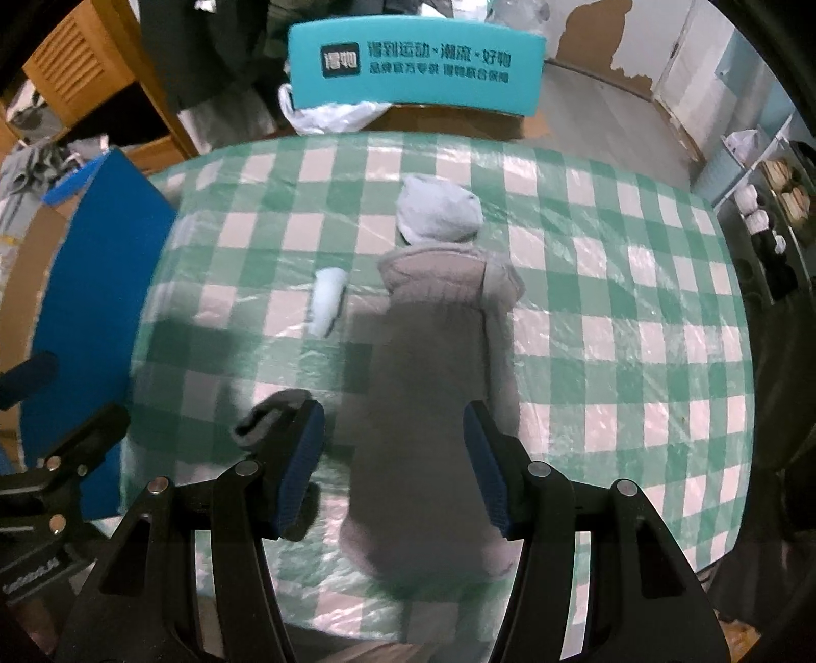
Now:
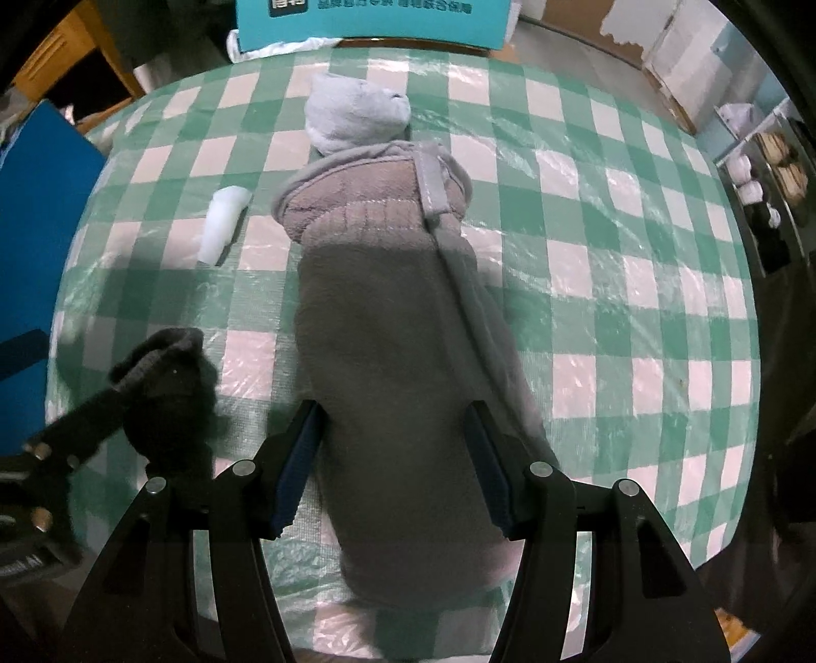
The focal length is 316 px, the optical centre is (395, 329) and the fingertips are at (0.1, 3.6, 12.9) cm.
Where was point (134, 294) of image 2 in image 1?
[239, 354]
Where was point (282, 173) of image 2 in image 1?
[373, 256]
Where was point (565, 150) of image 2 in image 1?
[596, 234]
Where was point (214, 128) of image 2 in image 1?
[300, 203]
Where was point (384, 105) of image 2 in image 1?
[468, 213]
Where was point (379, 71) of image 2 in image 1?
[446, 162]
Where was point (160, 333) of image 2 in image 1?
[277, 394]
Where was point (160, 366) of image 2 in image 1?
[279, 422]
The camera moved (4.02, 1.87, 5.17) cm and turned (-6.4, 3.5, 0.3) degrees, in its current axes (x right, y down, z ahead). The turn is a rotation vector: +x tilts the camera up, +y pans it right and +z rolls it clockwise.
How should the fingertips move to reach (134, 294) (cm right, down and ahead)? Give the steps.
Match in image 1: (239, 354)
Lens distortion: too large to triangulate
Depth ≈ 15.0 cm
Right of the camera ≈ -16.7 cm
Down from the camera ≈ -2.3 cm
From the fingertips = (right, down, depth) − fingertips = (-16.7, -2.3, 15.0) − (0.1, 3.6, 12.9) = (-16.8, -5.9, 2.1) cm
Between the fingers? no
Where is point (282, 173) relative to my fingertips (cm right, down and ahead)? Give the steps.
Match in image 1: (373, 256)
Lens distortion: too large to triangulate
Depth ≈ 17.1 cm
Right of the camera ≈ -7.0 cm
Down from the camera ≈ -9.8 cm
From the fingertips = (right, down, depth) − fingertips = (-7.0, -9.8, 17.1) − (0.1, 3.6, 12.9) = (-7.1, -13.4, 4.2) cm
Between the fingers? no
